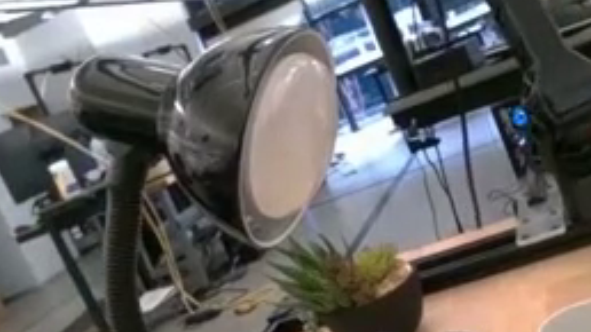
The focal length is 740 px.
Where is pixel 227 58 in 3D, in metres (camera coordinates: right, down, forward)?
(-0.037, -0.059, 0.422)

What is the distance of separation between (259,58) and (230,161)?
5.9 cm

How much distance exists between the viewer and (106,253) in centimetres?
47.8

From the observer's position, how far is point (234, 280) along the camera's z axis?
4735mm

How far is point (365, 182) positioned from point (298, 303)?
325.3cm

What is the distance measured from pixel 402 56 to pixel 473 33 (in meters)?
0.140

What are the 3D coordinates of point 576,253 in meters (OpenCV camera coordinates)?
(0.277, 0.086, 0.709)

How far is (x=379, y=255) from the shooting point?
2.283 ft

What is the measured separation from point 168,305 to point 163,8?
201.1cm

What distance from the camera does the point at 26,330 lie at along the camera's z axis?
4.826 meters

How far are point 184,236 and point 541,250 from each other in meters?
4.356

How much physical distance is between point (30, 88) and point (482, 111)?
4312 mm

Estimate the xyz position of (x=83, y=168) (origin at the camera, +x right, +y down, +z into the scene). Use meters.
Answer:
(-1.210, 0.022, 4.368)

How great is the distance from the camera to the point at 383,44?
4.695 feet

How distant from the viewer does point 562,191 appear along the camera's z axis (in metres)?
0.741

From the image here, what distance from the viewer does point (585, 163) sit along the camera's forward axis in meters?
0.717

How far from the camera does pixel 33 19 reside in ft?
16.886

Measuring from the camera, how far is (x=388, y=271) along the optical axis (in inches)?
26.91
